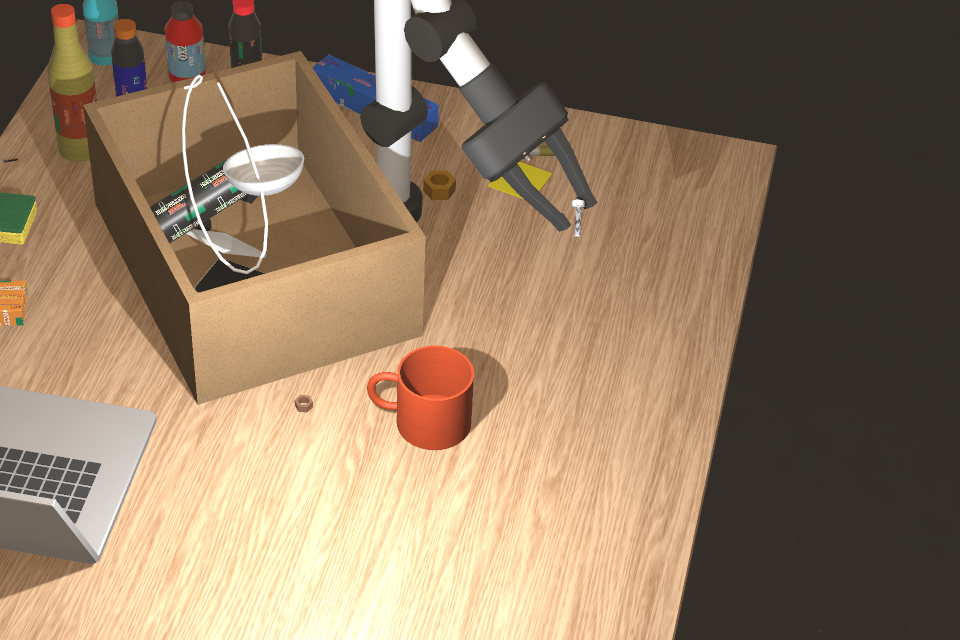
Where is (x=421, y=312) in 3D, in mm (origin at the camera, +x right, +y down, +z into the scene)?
(-73, -9, 2492)

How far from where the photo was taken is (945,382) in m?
3.45

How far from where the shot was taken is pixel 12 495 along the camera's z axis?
2.05 meters

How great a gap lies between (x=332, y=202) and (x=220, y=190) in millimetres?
192

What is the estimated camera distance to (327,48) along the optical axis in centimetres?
405.9

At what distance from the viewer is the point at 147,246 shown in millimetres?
2431

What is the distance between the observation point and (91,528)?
89.11 inches

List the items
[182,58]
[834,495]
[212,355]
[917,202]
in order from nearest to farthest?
[212,355]
[182,58]
[834,495]
[917,202]

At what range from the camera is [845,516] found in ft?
10.57

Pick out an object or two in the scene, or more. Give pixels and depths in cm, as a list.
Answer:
- bottle [184, 43]: 281.3 cm

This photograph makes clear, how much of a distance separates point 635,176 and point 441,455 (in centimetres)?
58.7

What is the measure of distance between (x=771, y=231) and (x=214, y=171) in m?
1.47

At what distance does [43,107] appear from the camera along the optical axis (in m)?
2.82

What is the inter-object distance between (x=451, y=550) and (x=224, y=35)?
6.715ft

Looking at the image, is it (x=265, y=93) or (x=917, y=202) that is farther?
(x=917, y=202)

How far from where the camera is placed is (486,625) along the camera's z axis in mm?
2203

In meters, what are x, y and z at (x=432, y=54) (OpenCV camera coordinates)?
(-0.057, -0.316, 2.374)

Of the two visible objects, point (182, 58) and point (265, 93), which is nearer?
point (265, 93)
